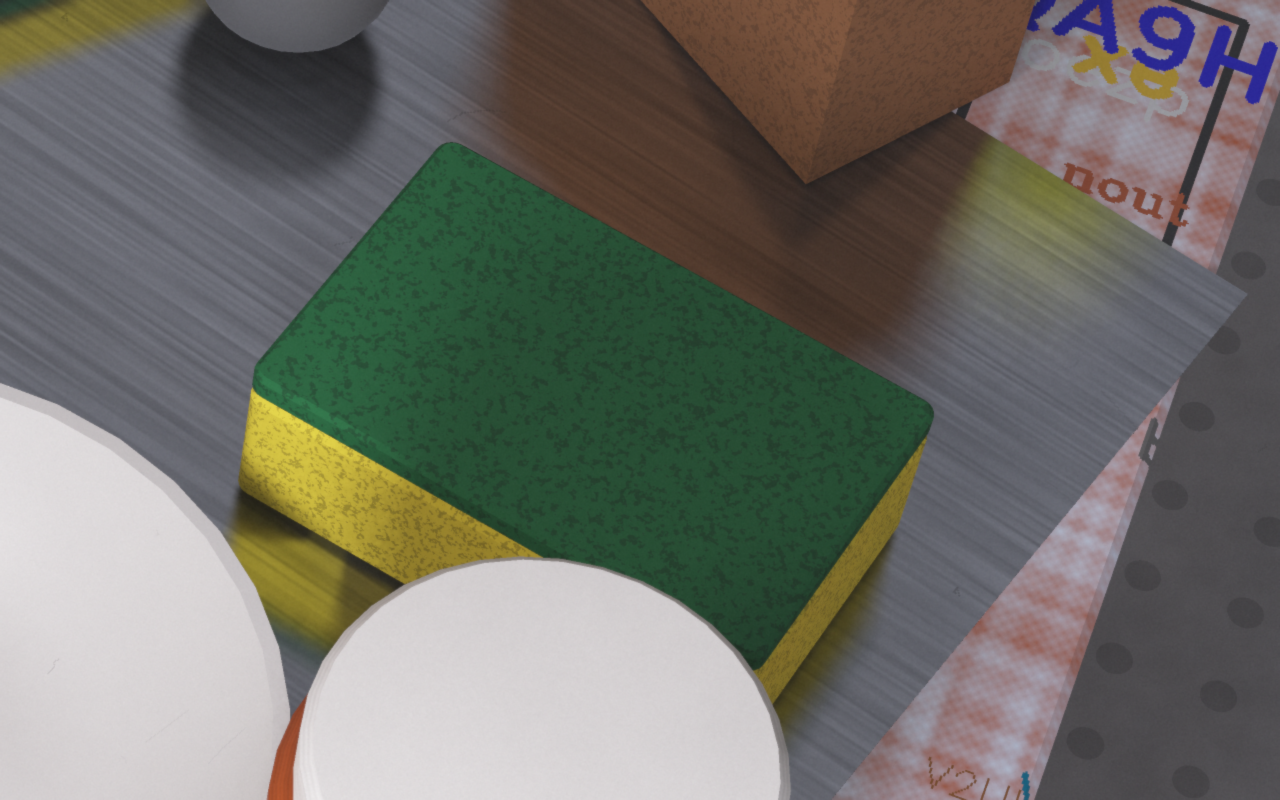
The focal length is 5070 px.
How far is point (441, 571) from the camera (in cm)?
81.7
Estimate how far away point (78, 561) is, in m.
0.923
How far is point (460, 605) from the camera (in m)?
0.812
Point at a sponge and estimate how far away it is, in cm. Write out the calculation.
Pixel: (577, 416)
Edges: (312, 297), (849, 593)
Apparent size = sqrt((849 - 312)**2 + (593 - 297)**2) = 613 px
Real size ~ 11.5 cm
Depth = focal length * real size / apparent size = 5070 * 11.5 / 613 = 95.1 cm
